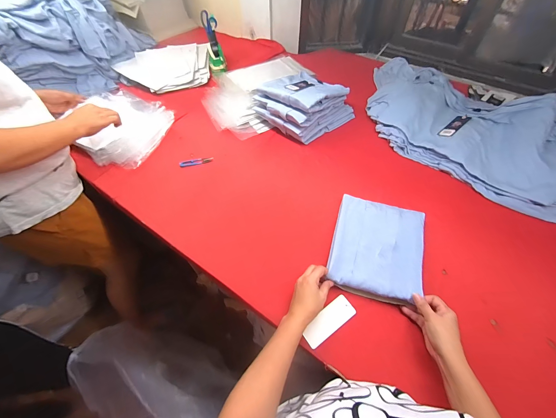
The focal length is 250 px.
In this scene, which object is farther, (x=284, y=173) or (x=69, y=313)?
(x=69, y=313)

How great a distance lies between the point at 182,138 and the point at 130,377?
776 mm

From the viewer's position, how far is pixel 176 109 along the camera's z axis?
0.968m

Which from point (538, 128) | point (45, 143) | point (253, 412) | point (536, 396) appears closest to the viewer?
point (253, 412)

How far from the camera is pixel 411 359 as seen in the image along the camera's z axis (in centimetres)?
46.6

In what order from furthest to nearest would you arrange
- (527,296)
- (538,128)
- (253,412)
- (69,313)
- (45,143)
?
(69,313) → (538,128) → (45,143) → (527,296) → (253,412)

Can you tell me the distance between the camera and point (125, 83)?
109.1cm

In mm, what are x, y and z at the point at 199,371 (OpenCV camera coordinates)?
(-314, 654, 1001)

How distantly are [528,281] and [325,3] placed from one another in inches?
62.44

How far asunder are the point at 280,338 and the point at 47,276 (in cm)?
118.0

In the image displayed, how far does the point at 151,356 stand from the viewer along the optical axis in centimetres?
101.2

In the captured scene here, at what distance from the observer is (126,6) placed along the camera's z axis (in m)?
1.243

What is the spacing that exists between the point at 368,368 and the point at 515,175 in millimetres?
634

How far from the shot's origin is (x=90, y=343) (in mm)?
815

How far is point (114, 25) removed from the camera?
1078 mm

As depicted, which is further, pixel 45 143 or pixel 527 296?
pixel 45 143

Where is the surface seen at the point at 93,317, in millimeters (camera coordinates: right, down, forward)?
(-979, 578, 1333)

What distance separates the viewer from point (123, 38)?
44.34 inches

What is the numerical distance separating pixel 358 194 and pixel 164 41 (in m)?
1.357

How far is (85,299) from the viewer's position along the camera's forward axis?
1273 millimetres

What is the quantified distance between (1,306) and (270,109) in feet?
4.237

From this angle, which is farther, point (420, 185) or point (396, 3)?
point (396, 3)

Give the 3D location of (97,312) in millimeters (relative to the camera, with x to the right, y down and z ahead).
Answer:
(-964, 554, 1337)
